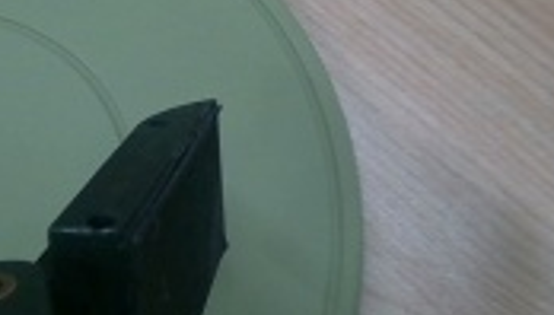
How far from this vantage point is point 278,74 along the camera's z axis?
136mm

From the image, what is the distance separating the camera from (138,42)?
14.1cm

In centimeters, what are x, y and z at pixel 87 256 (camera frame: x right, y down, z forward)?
(-1.7, 0.9, 6.8)

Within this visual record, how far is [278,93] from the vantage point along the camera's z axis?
13.5cm

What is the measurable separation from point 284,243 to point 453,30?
58 millimetres

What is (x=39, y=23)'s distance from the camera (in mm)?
143

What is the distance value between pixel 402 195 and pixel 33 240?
0.068 meters

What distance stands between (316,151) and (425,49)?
0.034 metres

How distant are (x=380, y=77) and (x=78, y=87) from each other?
0.196ft

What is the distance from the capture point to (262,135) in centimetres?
13.3

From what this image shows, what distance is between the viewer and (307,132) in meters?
0.132

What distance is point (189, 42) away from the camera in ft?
0.459

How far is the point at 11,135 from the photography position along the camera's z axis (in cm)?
13.6

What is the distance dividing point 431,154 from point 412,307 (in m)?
0.030

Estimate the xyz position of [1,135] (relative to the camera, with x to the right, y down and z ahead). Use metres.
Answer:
(-0.051, -0.005, 0.136)

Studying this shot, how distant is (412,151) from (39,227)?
71 millimetres

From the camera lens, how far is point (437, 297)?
13.0 cm

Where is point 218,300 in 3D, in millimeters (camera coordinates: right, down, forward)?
(-10, 25, 126)
